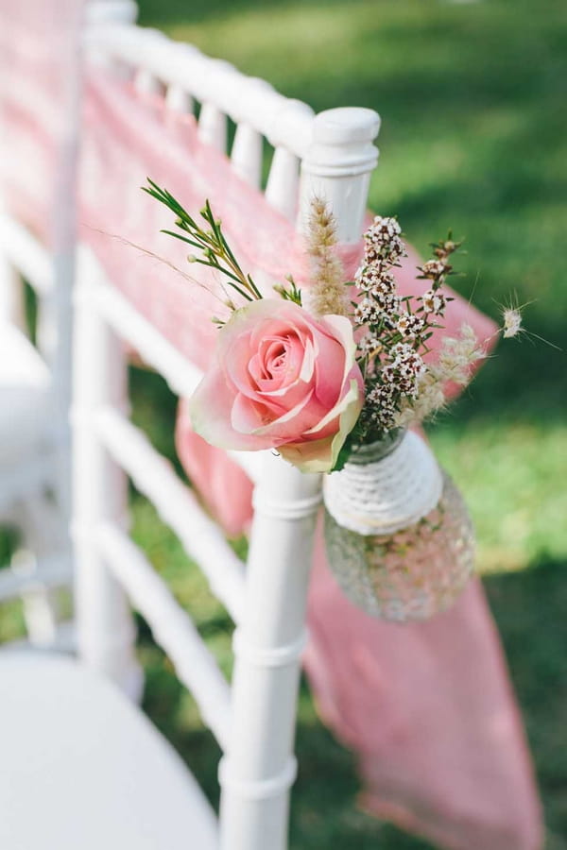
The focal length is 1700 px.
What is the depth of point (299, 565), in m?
0.915
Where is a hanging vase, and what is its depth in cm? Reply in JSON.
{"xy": [397, 531], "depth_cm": 89.1}
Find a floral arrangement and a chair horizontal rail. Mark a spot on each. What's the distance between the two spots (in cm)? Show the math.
Floral arrangement: pixel (324, 345), depth ≈ 76.0 cm
Chair horizontal rail: pixel (170, 627), depth ≈ 108.1 cm
Gap across the image ≈ 18.8 cm
Depth gap = 108.1 - 76.0 = 32.1 cm
Total distance = sqrt(gap across the image^2 + depth gap^2) = sqrt(18.8^2 + 32.1^2) = 37.2 cm
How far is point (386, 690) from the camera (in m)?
1.365
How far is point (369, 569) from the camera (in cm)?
91.2
